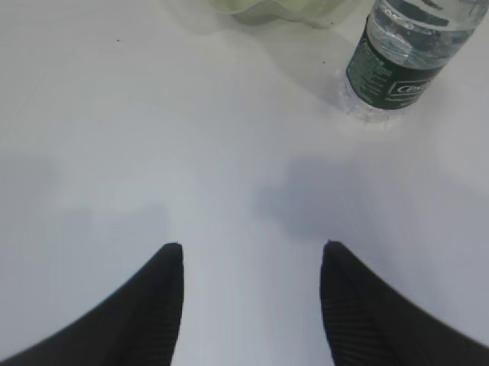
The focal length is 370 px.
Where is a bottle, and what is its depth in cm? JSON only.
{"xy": [405, 62], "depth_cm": 23.5}
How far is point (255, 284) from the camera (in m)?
0.27
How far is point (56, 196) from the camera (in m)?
0.30
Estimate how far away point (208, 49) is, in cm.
34.1
